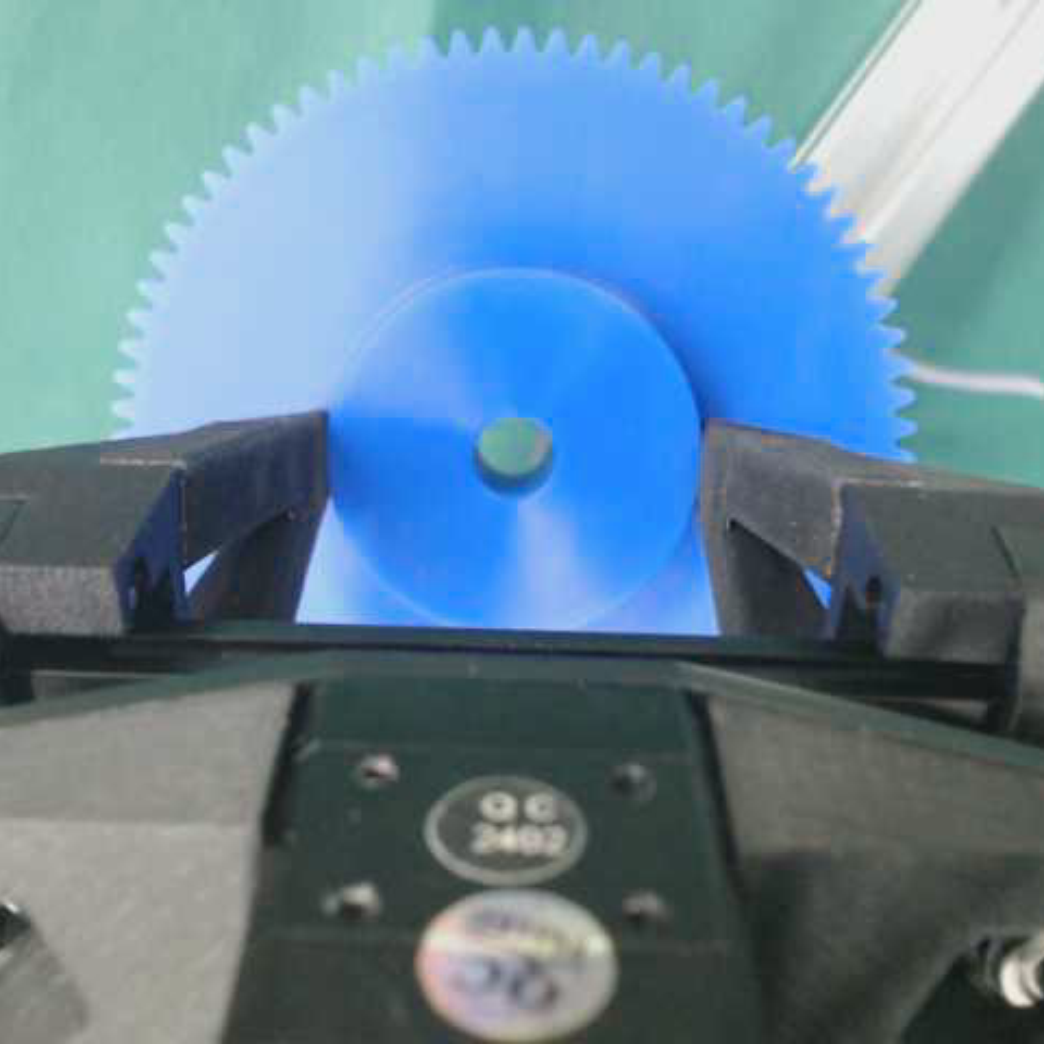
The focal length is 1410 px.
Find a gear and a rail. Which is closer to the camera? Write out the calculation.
Gear: pixel (518, 286), depth ≈ 17.4 cm
Rail: pixel (942, 98), depth ≈ 30.2 cm
Comparison: 17.4 < 30.2
Closer: gear
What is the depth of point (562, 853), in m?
0.081
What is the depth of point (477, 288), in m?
0.174
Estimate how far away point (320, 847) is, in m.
0.081
